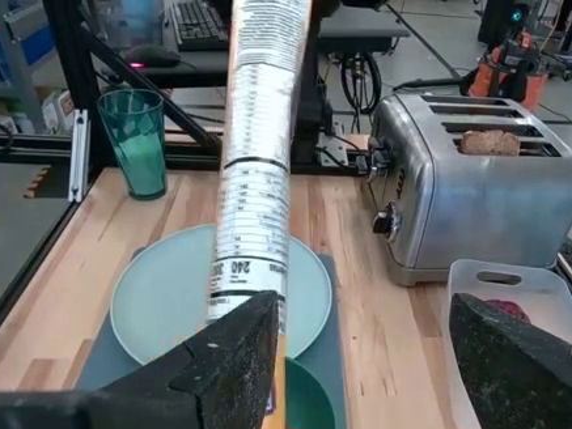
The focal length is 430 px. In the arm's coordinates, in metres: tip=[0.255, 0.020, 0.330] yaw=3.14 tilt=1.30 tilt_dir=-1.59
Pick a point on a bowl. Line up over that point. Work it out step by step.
Bowl: at (309, 403)
Going straight down, the gripper lands: below the picture
Gap right in the picture ≈ -0.012 m
Gap up in the picture ≈ 0.152 m
Picture right, in the arm's axes = (cos(yaw), sin(yaw)) = (cos(3.14), sin(3.14)) = (-1.000, 0.002)
Picture up, in the arm's axes = (-sin(yaw), cos(yaw)) = (-0.002, -1.000)
Move = gap right · picture right + gap up · picture up = -0.012 · (-1.000, 0.002) + 0.152 · (-0.002, -1.000) = (0.012, -0.152) m
New position = tip + move = (0.255, 0.020) + (0.012, -0.152) = (0.267, -0.132) m
Length of the move = √(0.012² + (-0.152)²) = 0.152 m
Lined up already (within 0.02 m)? 0.152 ≥ 0.02, so no
